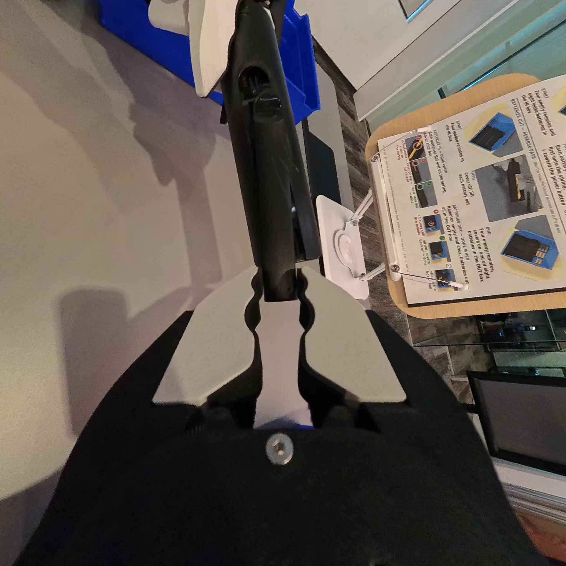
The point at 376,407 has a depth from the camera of 2.4 in.
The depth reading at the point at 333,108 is 26.1 in.
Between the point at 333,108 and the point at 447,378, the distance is 141.6 in.
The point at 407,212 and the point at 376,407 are 15.0 in apart.
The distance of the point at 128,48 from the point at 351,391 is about 17.3 in.
